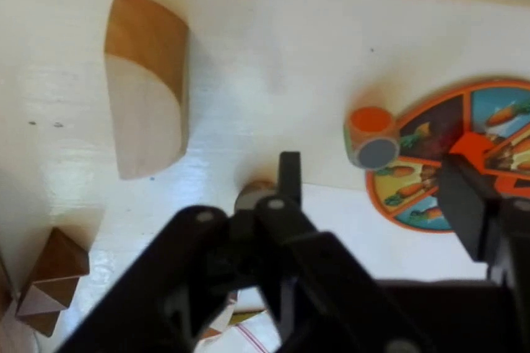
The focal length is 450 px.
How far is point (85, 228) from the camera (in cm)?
22.0
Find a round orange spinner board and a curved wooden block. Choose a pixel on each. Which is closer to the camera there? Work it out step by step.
Round orange spinner board: at (496, 116), depth ~ 19.6 cm
Curved wooden block: at (147, 30), depth ~ 14.6 cm
Depths: 14.6 < 19.6
Answer: curved wooden block
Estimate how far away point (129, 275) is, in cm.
9.5
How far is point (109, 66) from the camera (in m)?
0.14
